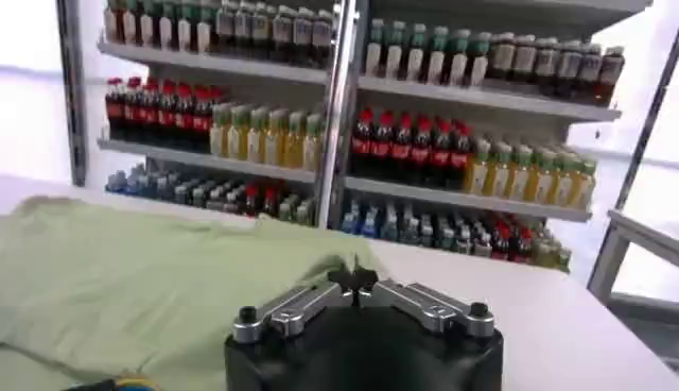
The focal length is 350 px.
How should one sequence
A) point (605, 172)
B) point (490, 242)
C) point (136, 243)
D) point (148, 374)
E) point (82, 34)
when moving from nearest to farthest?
point (148, 374)
point (136, 243)
point (490, 242)
point (605, 172)
point (82, 34)

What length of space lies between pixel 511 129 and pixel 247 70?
113.0 centimetres

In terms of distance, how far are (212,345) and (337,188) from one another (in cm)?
98.9

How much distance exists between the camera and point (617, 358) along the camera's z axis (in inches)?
15.05

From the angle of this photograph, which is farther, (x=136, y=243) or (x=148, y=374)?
(x=136, y=243)

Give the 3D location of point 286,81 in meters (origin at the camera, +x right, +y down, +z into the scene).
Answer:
(-0.250, -0.532, 1.544)

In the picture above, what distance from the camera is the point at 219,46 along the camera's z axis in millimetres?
1305

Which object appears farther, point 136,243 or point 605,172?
point 605,172

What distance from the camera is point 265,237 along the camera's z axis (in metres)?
0.546

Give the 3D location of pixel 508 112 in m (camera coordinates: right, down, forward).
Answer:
(0.713, -0.390, 1.512)

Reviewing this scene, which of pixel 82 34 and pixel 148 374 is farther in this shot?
pixel 82 34

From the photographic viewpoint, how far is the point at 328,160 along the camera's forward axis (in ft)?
3.942

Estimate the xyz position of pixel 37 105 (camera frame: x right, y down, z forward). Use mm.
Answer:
(-1806, -570, 2051)

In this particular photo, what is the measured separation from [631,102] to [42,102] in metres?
3.121

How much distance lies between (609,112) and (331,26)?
997mm

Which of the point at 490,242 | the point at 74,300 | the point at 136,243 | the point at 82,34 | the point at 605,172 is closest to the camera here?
the point at 74,300

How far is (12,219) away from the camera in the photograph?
496 millimetres

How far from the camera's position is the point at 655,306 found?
1992mm

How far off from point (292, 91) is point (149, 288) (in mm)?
1316

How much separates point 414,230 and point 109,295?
1.097 m

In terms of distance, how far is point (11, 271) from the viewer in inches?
15.01

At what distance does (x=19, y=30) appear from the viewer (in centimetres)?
194.1

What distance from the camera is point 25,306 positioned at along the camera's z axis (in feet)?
1.092
